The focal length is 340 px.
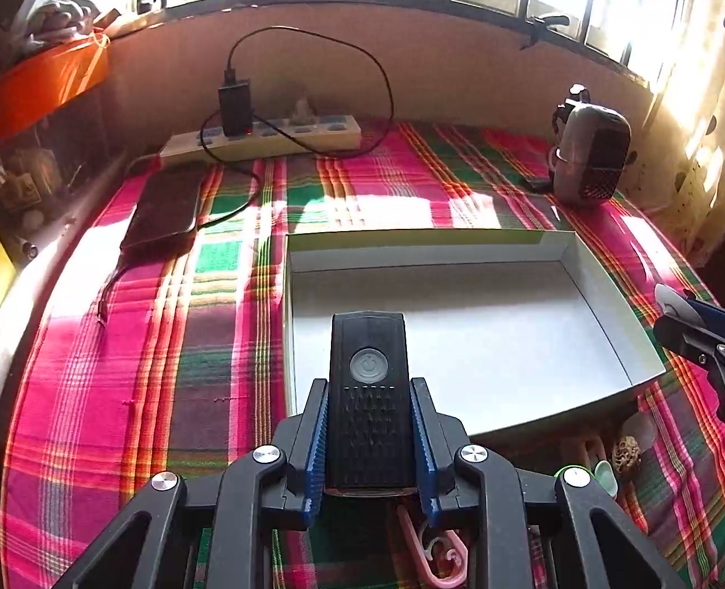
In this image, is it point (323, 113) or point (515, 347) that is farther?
point (323, 113)

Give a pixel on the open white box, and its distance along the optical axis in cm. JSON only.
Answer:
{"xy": [616, 335], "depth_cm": 20.9}

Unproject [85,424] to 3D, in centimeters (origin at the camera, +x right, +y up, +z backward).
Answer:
(-17.5, -8.0, -15.0)

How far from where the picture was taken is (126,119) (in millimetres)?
394

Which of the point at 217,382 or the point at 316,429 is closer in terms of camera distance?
the point at 316,429

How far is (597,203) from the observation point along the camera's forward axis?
1.173ft

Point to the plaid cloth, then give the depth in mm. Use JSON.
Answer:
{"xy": [145, 368], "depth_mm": 183}

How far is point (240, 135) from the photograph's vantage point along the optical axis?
14.63 inches

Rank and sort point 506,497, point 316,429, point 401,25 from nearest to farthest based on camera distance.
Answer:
point 506,497, point 316,429, point 401,25

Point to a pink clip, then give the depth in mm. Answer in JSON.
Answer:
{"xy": [436, 551], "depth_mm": 125}

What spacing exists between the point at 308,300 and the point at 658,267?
1.326 ft

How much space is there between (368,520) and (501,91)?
0.608 meters

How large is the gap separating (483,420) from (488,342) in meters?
0.057

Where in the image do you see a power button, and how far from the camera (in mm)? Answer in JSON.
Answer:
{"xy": [369, 365], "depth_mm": 114}

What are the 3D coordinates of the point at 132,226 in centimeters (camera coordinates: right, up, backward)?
(-21.5, 6.4, -26.3)

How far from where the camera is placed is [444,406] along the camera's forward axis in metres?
0.181

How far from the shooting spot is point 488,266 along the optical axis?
262mm

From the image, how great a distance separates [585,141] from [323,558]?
1.416 ft

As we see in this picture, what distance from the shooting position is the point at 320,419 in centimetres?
9.6

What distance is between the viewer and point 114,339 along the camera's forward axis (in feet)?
0.640

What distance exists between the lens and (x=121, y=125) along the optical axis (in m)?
0.395
